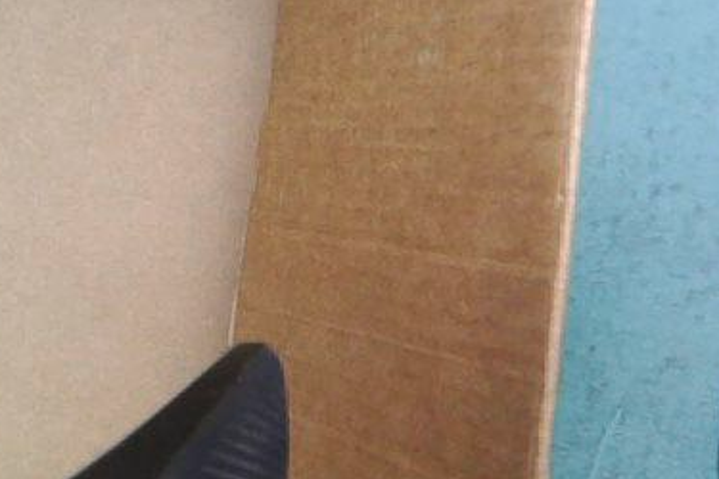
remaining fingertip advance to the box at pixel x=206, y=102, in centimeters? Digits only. 14.8
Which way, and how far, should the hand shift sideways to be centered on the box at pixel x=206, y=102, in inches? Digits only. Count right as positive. -3.2
